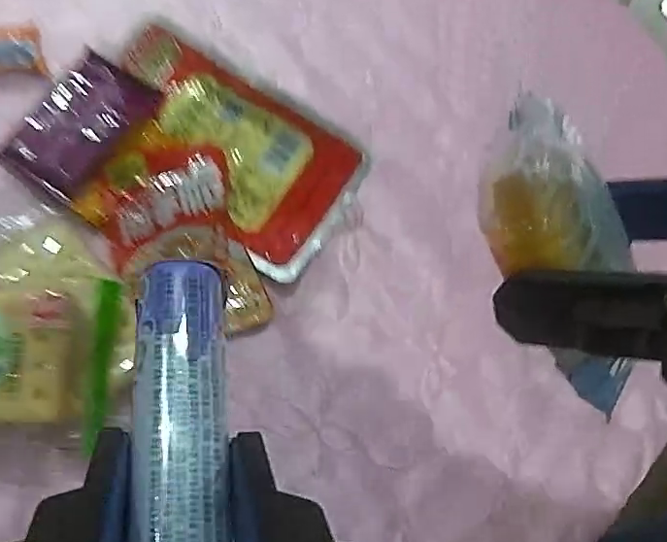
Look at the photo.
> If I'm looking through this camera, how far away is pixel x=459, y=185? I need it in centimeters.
About 34.3 centimeters from the camera.
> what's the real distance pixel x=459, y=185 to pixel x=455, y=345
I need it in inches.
Best guess: 3.9 inches.
